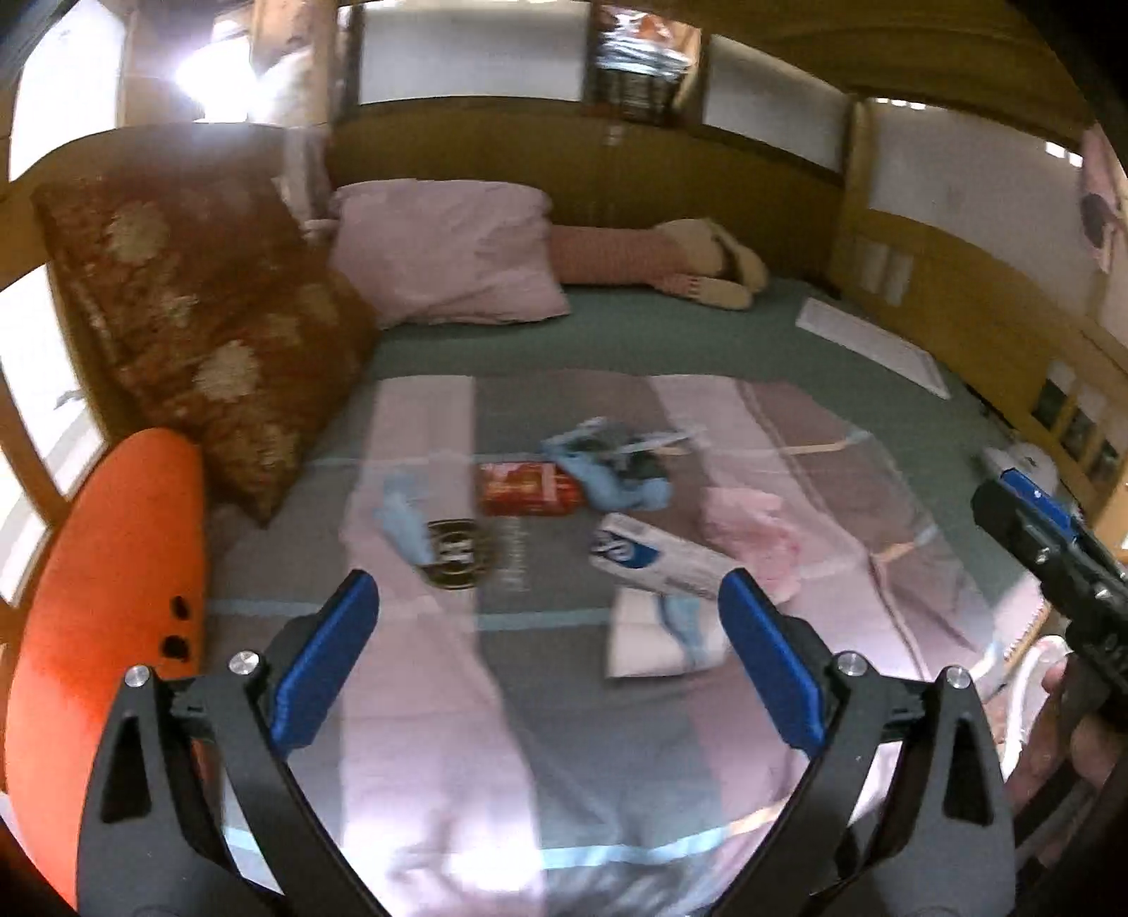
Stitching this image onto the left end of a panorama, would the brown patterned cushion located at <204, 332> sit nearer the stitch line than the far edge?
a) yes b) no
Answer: b
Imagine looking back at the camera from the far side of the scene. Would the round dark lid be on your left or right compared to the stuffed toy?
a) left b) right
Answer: b
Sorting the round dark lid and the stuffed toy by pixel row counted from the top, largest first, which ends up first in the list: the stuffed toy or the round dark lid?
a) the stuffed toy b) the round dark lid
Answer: b
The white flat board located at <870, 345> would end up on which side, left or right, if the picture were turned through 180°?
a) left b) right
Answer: a
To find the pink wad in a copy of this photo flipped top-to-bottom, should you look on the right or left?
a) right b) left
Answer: a
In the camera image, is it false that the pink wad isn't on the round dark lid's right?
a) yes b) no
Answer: a
